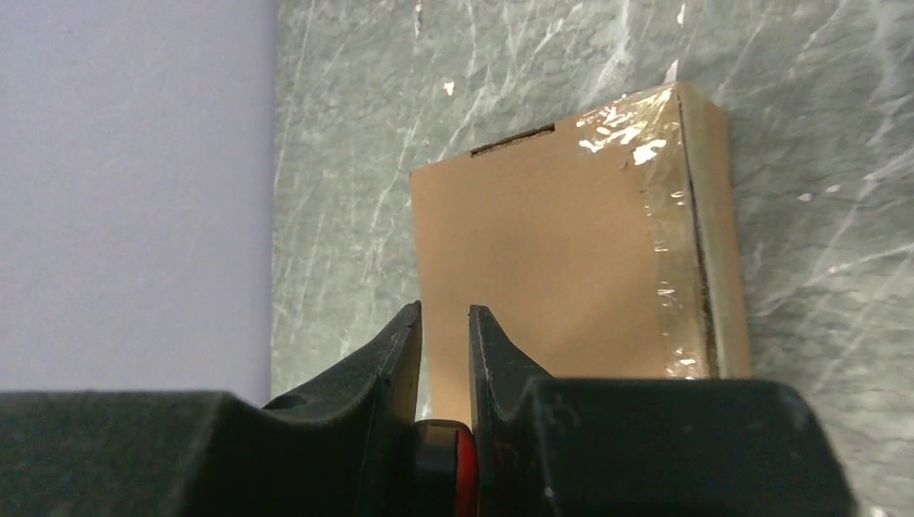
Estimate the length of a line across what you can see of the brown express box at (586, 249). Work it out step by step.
Real span ≈ 18.7 cm
Edges: (419, 277), (734, 225)
Span in pixels = √((734 − 419)² + (277 − 225)²) = 319 px
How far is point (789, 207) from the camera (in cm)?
22.3
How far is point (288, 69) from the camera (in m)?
0.569
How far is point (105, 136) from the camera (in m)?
0.496
